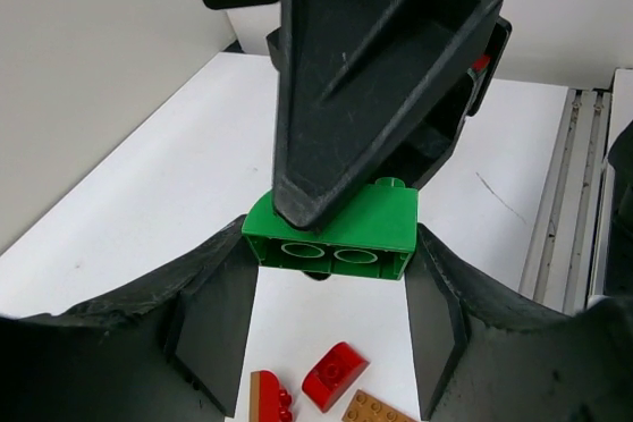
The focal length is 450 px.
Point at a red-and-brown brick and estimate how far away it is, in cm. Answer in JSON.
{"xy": [270, 407], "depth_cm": 40.0}
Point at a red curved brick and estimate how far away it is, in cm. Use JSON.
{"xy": [335, 376], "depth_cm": 41.9}
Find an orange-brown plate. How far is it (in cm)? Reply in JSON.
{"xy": [380, 421], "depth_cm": 39.7}
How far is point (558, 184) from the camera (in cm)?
56.1
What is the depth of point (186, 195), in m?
0.666
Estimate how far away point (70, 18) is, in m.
0.677
